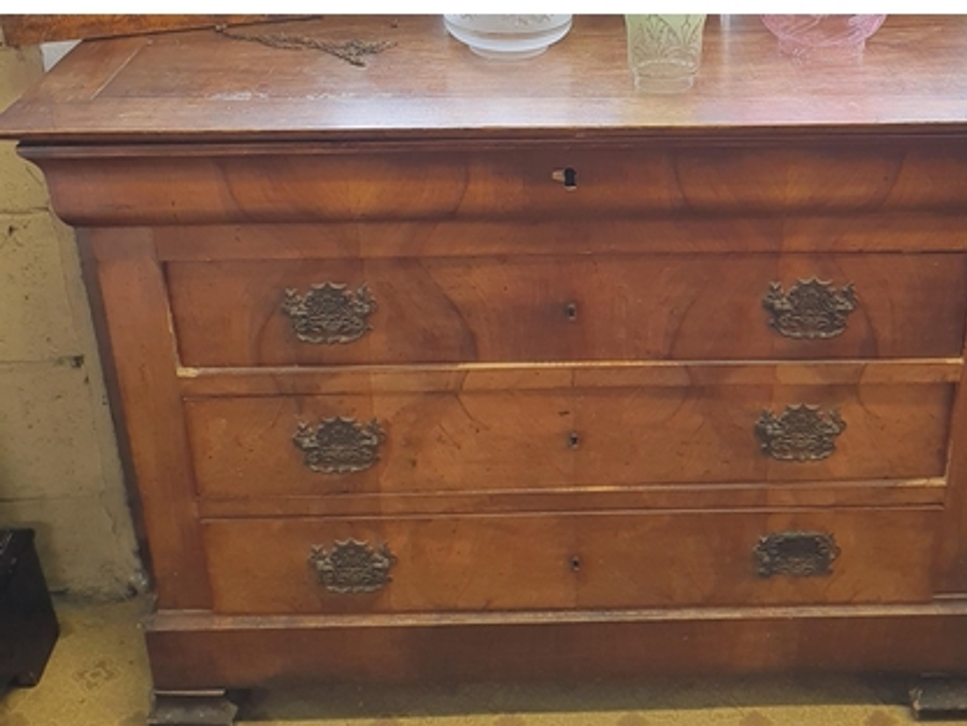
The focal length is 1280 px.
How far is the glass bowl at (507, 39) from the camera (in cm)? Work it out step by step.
Opposite edges: (444, 27), (571, 27)
Physical size ≈ 15.8 cm
Size in pixels = 571 - 444 = 127 px
Distance from the camera = focal length · physical size / size in pixels = 1280 · 15.8 / 127 = 159.2 cm
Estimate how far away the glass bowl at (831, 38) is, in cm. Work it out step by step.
Opposite edges: (761, 19), (886, 18)
Physical size ≈ 15.6 cm
Size in pixels = √((886 - 761)² + (19 - 18)²) = 125 px
Distance from the camera = focal length · physical size / size in pixels = 1280 · 15.6 / 125 = 159.7 cm
